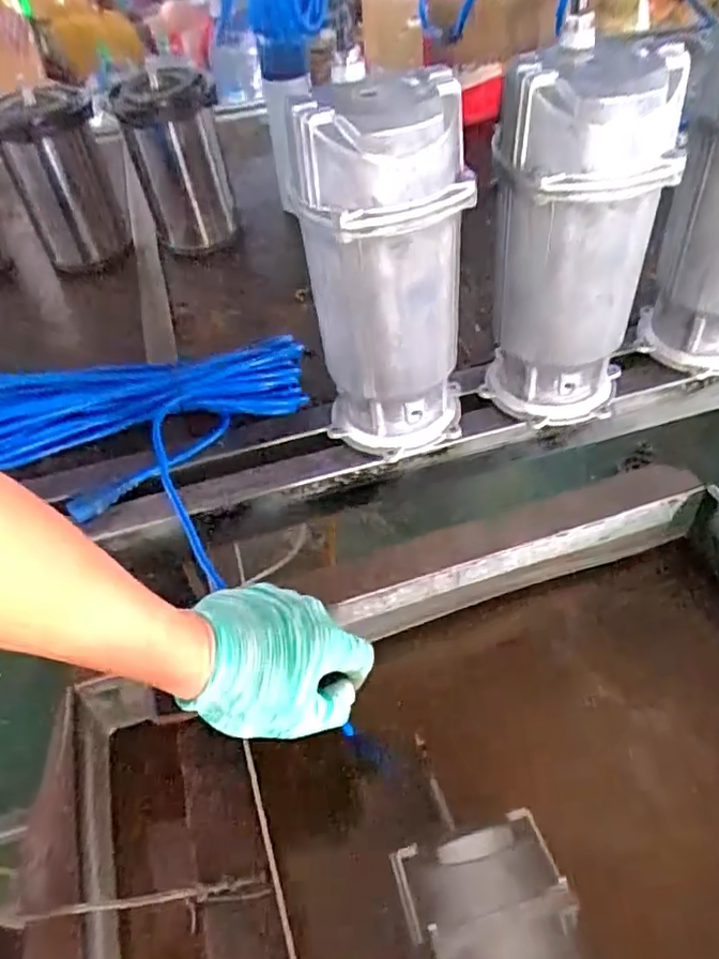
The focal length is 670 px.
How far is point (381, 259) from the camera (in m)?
0.509
